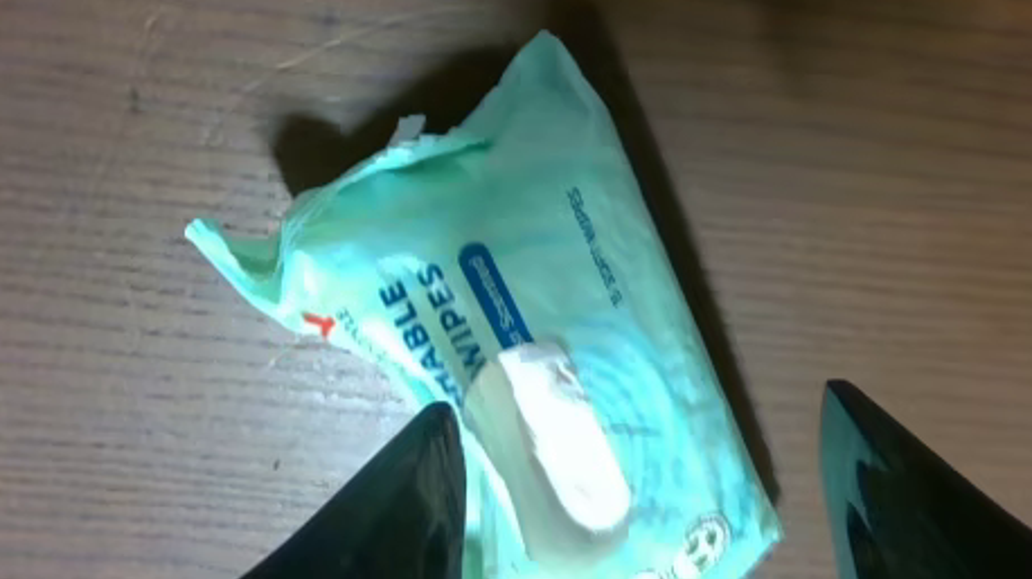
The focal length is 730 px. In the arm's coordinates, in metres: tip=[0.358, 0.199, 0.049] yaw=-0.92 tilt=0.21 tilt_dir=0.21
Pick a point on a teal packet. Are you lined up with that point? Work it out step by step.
Teal packet: at (465, 262)
Where the gripper would land: (610, 379)
Offset right in the picture ~ -0.021 m
Offset up in the picture ~ 0.020 m
Picture right, in the arm's axes = (cos(yaw), sin(yaw)) = (cos(-0.92), sin(-0.92)) = (0.606, -0.796)
Picture up, in the arm's axes = (-sin(yaw), cos(yaw)) = (0.796, 0.606)
Move = offset right * picture right + offset up * picture up = -0.021 * (0.606, -0.796) + 0.020 * (0.796, 0.606) = (0.003, 0.029) m
Target = tip + move = (0.358, 0.199) + (0.003, 0.029) = (0.361, 0.228) m
Length of the move = sqrt(0.003**2 + 0.029**2) = 0.029 m
Lined up (within 0.02 m)? 0.029 >= 0.02, so no
